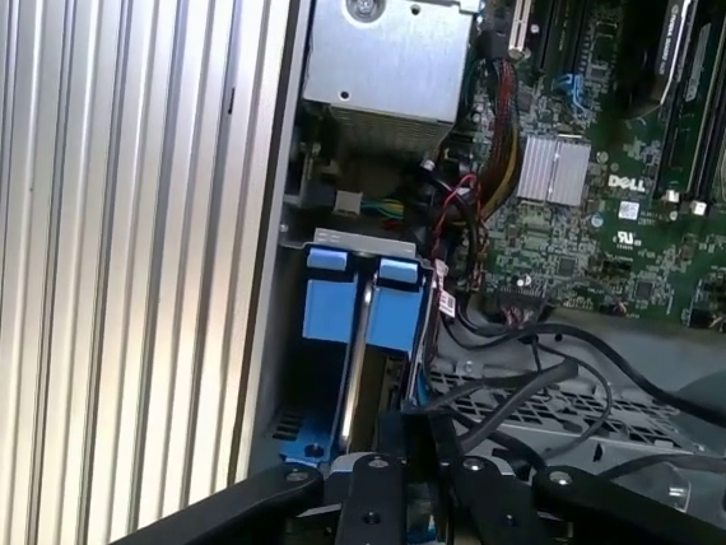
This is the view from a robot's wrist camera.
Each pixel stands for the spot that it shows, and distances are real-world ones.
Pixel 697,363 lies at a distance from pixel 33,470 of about 513 mm.
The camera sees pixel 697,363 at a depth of 367 mm.
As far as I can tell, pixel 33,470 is 390 mm from the camera.
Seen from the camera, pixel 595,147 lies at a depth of 341 mm.
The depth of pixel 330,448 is 253 mm.
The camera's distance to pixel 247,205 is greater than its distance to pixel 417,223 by 73 mm.
